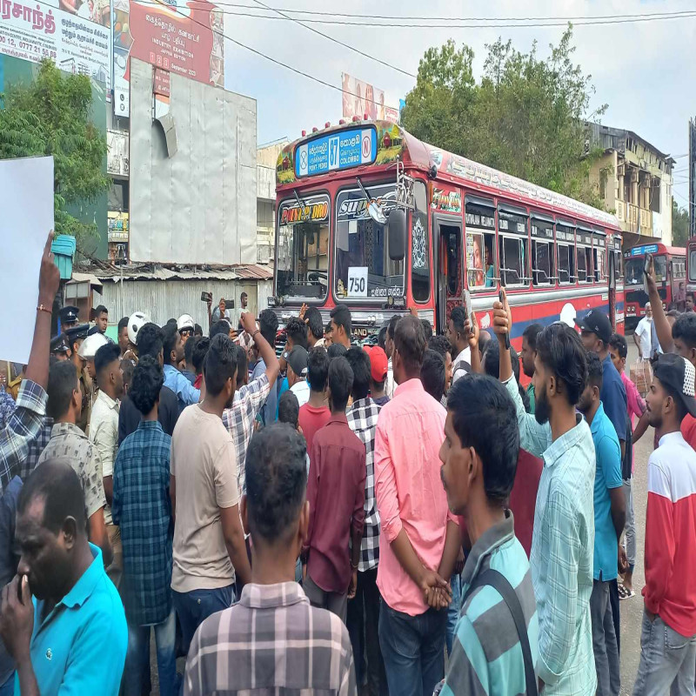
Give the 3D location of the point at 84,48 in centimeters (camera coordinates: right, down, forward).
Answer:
(-1467, -1671, 3575)

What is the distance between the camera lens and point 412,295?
7.22m

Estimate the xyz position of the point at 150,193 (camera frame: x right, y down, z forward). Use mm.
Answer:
(-5954, -4666, 19375)

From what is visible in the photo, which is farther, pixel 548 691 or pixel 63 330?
pixel 63 330

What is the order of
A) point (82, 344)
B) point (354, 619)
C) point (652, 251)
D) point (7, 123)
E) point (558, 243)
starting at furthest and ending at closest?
point (652, 251)
point (7, 123)
point (558, 243)
point (82, 344)
point (354, 619)

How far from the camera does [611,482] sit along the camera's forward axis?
3268 millimetres

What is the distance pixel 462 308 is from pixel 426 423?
3534 millimetres

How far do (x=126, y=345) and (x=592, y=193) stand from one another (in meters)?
23.3

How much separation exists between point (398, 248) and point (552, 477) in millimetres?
4632

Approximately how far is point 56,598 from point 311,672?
80 cm

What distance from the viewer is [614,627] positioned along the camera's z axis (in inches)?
139

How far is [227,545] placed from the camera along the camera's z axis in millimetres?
3033

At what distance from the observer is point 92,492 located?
9.47 ft

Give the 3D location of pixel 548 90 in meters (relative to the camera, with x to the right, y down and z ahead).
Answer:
(7.06, -9.05, 22.56)

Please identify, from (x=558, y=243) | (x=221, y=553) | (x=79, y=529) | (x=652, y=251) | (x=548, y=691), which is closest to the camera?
(x=79, y=529)

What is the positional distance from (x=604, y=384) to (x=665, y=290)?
89.5ft

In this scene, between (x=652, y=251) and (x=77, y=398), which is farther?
(x=652, y=251)

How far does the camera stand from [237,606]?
1497 mm

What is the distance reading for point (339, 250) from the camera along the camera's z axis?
7738 millimetres

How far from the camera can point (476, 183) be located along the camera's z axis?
8672 millimetres

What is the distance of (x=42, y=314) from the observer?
7.33 feet

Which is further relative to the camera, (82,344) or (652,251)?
(652,251)

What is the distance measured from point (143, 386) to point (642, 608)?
3.95 metres
